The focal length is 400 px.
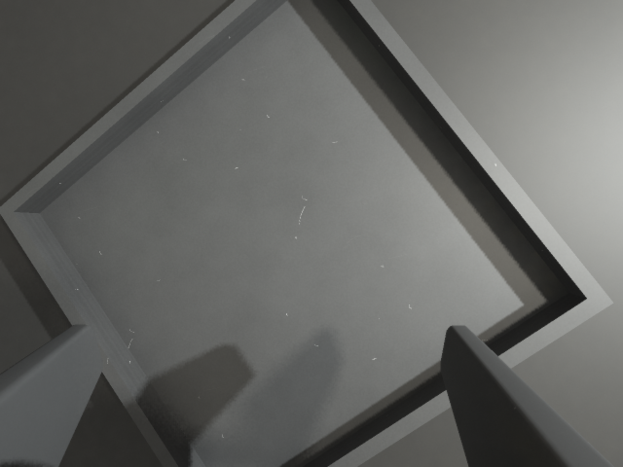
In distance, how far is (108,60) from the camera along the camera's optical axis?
0.638ft

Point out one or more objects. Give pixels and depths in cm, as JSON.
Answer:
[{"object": "tray", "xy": [292, 241], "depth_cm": 17.7}]

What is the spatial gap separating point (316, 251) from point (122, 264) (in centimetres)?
9.3

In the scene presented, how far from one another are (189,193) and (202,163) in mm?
15

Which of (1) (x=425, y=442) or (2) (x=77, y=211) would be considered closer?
(1) (x=425, y=442)

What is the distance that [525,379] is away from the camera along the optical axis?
0.164 m

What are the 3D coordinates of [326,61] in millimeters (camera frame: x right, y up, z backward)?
(6, 74, -174)

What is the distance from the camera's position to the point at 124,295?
190 millimetres

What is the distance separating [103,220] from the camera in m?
0.192

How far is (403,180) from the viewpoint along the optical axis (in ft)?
0.554

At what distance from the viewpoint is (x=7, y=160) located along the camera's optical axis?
0.204 meters

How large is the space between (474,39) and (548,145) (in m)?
0.053

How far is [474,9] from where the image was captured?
0.167 meters

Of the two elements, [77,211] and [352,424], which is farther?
[77,211]

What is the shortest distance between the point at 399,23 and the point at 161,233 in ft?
0.459

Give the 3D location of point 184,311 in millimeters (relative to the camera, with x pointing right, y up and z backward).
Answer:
(-58, -36, -185)

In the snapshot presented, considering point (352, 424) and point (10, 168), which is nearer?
point (352, 424)

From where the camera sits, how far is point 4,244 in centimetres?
20.5
